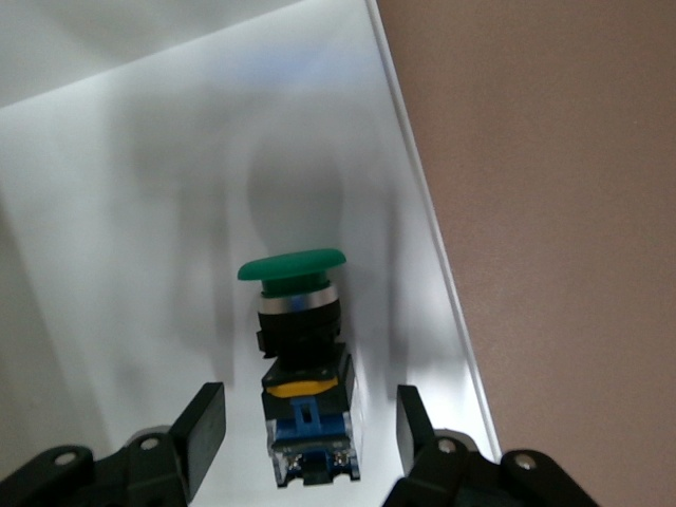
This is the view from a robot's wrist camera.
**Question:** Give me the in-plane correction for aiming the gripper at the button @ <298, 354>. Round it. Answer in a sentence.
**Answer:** That's 0.00 m to the left and 0.03 m up.

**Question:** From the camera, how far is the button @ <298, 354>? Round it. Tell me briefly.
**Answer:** 0.14 m from the camera.

